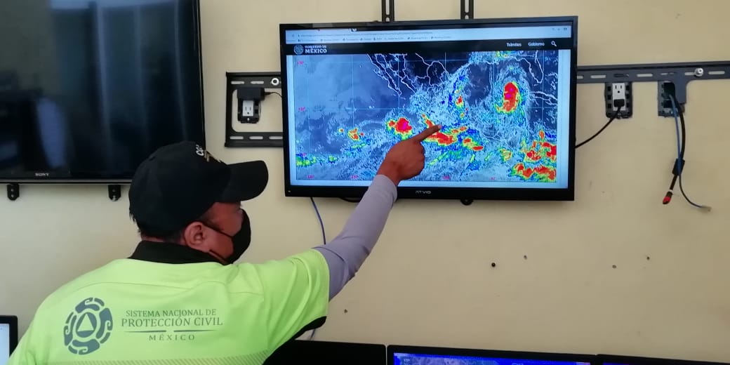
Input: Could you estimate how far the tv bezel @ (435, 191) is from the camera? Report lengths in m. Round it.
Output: 1.9 m
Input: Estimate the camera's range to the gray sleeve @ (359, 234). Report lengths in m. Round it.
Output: 1.5 m
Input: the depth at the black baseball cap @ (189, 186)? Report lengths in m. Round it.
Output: 1.4 m
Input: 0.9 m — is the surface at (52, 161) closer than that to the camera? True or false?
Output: false
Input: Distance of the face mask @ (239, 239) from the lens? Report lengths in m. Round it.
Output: 1.5 m
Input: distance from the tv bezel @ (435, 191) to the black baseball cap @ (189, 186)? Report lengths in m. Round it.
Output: 0.7 m
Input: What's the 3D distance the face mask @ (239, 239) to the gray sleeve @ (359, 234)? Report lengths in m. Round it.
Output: 0.3 m
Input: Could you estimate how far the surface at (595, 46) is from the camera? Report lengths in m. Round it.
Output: 1.8 m
